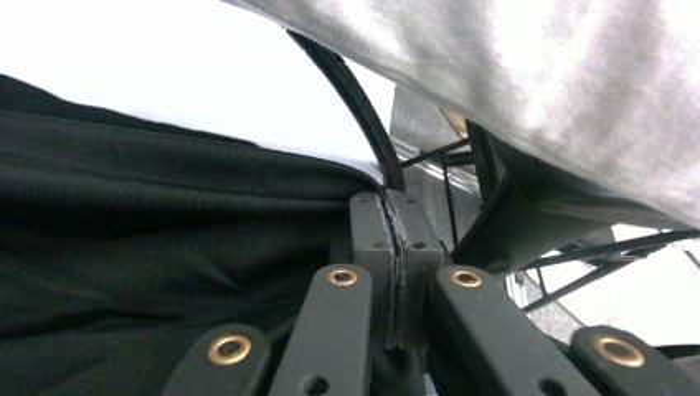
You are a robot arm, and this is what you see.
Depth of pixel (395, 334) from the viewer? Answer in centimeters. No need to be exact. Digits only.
9
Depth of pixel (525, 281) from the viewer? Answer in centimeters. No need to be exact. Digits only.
114
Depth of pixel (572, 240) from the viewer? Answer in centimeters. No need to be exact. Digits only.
29
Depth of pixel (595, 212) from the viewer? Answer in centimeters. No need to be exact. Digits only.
20
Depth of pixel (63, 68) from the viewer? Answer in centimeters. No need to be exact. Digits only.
15
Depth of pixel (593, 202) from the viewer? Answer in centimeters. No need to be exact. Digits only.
19
